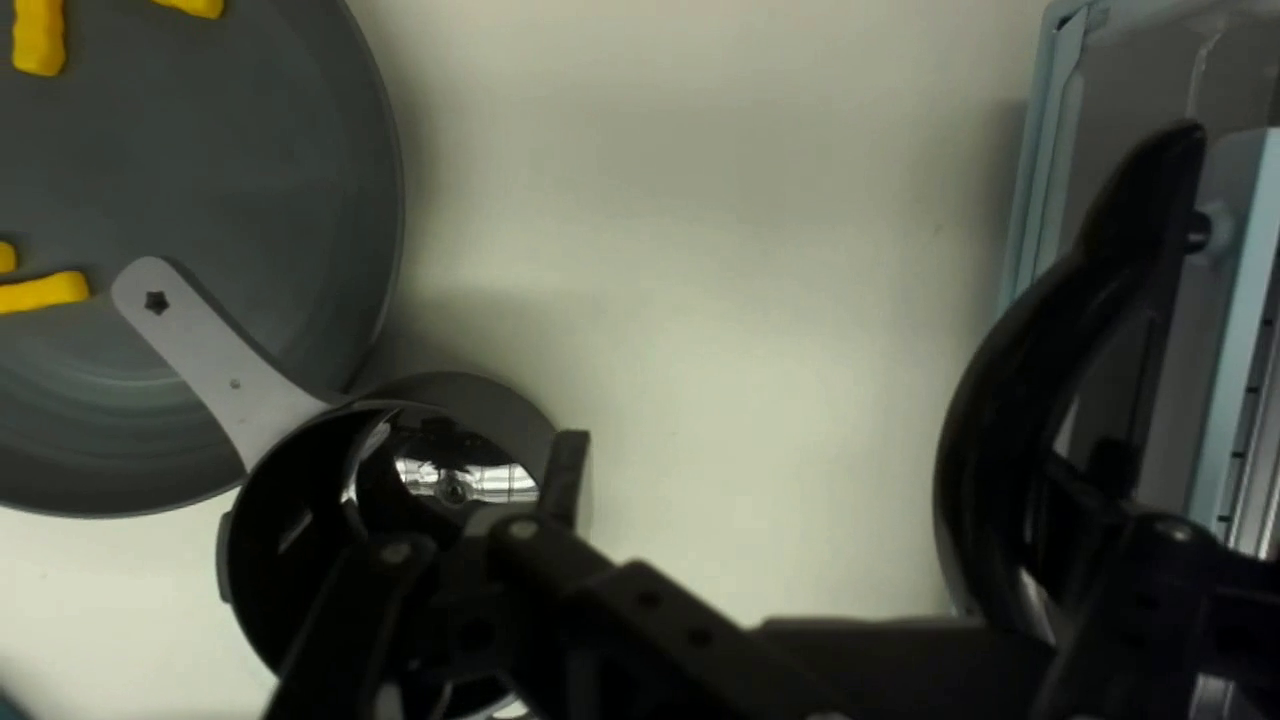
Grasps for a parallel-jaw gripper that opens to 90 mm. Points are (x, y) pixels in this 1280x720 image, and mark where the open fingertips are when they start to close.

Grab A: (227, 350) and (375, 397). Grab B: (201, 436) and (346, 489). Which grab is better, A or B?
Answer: B

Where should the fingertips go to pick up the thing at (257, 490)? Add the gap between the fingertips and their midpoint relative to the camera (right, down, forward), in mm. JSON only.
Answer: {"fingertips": [[229, 474], [336, 628]], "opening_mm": 70, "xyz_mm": [-134, 71, 273]}

